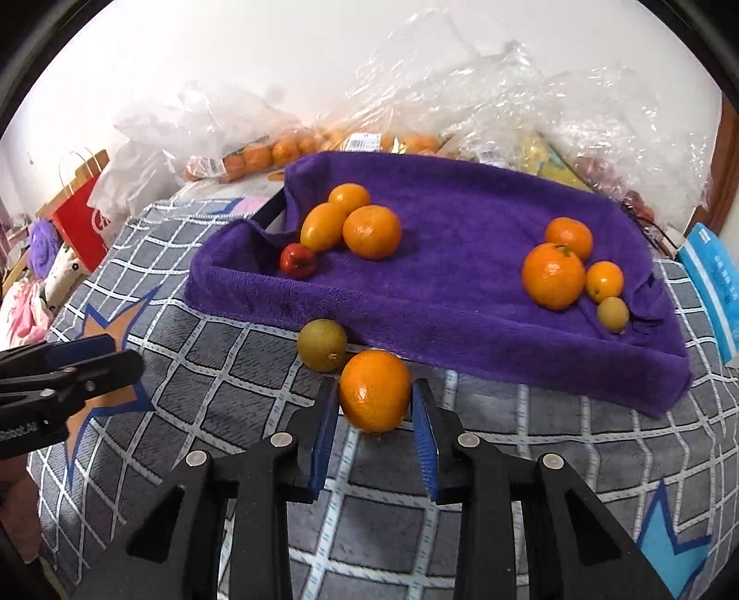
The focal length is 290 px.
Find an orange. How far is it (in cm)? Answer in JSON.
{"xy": [375, 390], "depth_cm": 10.6}
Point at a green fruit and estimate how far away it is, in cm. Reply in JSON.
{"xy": [322, 345], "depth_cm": 13.8}
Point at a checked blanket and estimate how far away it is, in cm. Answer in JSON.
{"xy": [222, 365], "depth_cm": 15.3}
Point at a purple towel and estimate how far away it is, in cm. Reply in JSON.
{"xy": [462, 259], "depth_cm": 19.8}
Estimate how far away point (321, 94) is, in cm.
34.3
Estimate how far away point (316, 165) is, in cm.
26.0
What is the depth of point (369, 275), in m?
0.191
